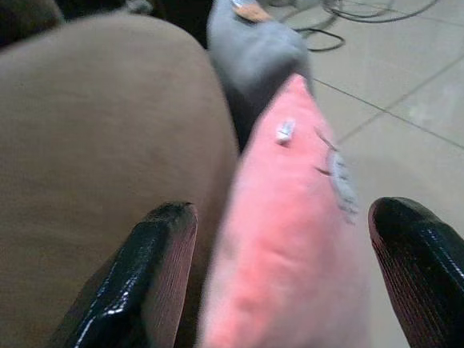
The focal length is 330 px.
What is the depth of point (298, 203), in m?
0.248
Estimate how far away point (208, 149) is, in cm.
32.7
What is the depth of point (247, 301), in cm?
20.5
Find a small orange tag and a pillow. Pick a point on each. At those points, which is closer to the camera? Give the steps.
Small orange tag: at (251, 11), depth ≈ 48.1 cm
Pillow: at (283, 307), depth ≈ 21.8 cm
Comparison: 21.8 < 48.1
Closer: pillow
